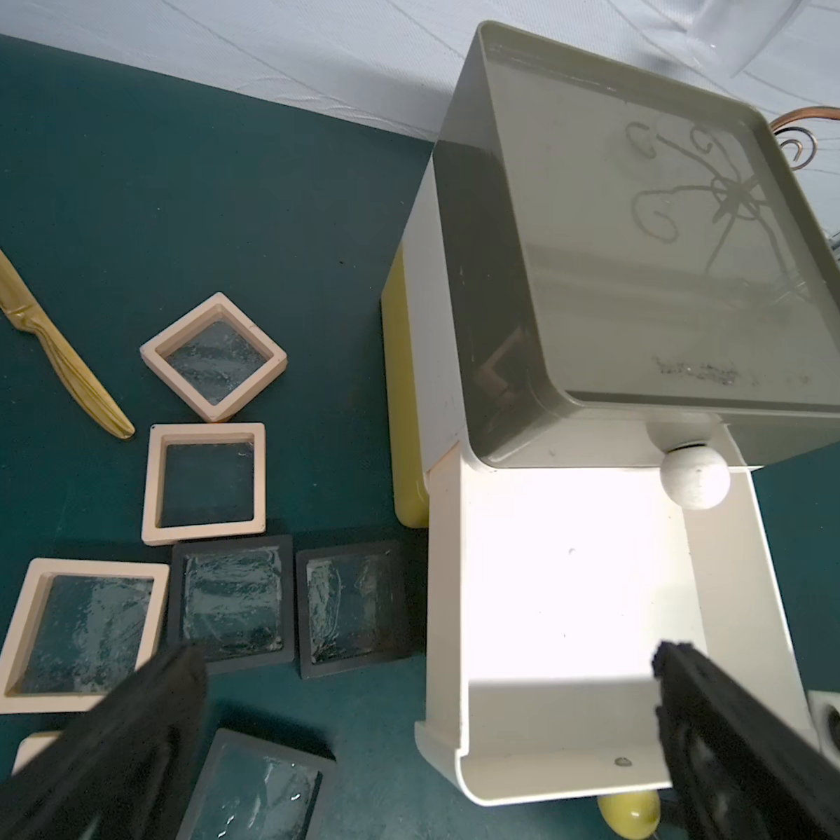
<question>Which side of the pulled-out white tier at <565, 582> is the inner side, facing the wooden knife at <32, 312>, in the image, left or right?</question>
<answer>left</answer>
<question>Within the frame, could more equal-width items be lined up side by side to the right of the drawer at <659, 239> than to its left?</question>
<answer>no</answer>
<question>Should a centred tool travel towards or away from the right side of the frame to grab the brooch boxes at <204, 473>?</question>
<answer>away from</answer>
<question>Suppose someone rolled the wooden knife at <32, 312> directly at the pulled-out white tier at <565, 582>. Would it head toward the right or left of the photo?</question>
<answer>right</answer>
